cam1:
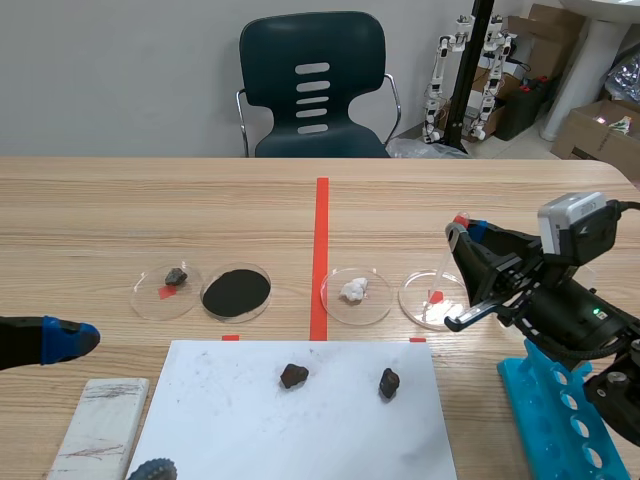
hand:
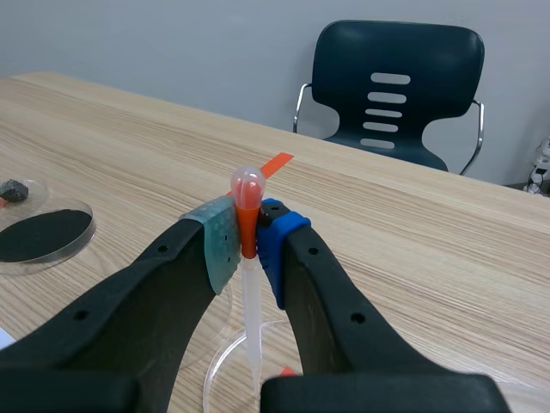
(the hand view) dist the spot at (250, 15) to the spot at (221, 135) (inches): 24.4
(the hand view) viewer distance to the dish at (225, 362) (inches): 8.2
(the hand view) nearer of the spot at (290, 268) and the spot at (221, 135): spot at (290, 268)
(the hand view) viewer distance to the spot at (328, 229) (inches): 12.5
